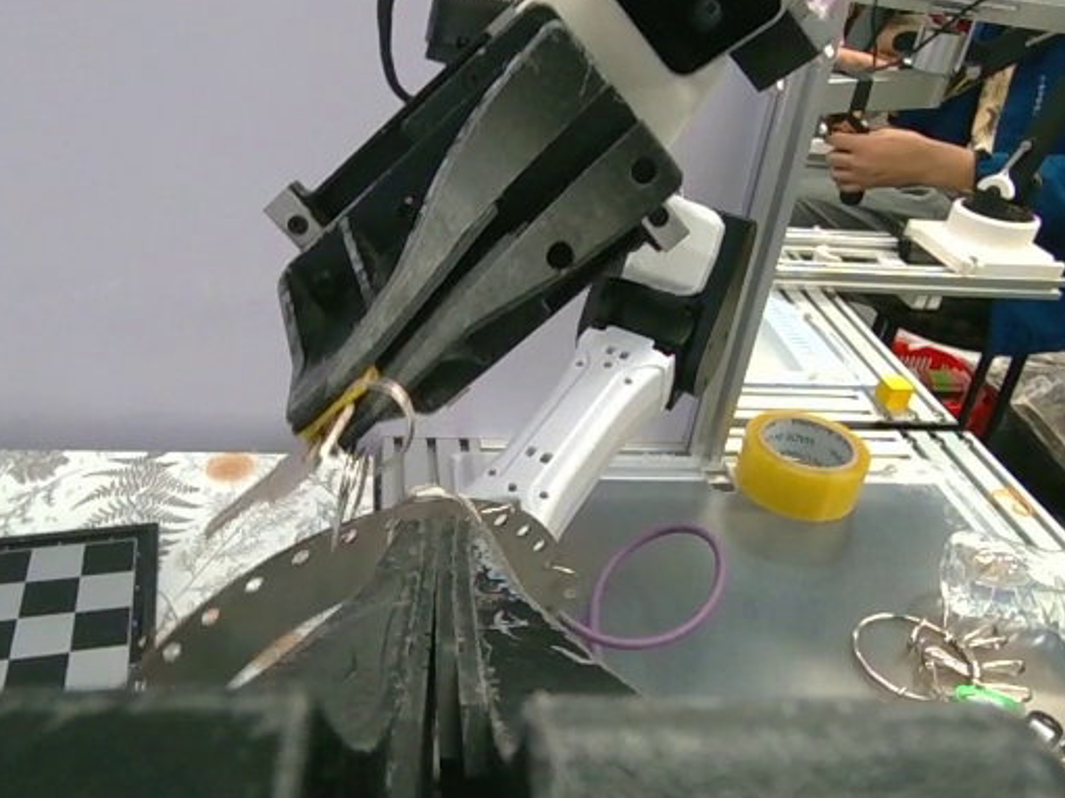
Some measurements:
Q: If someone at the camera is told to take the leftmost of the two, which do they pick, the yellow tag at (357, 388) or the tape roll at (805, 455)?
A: The yellow tag.
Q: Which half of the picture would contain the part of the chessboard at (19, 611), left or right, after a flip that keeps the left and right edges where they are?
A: Left.
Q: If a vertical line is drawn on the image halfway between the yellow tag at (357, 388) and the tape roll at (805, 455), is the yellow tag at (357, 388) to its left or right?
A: Left.
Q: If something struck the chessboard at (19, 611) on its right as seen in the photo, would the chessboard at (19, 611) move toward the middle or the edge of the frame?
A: The edge.
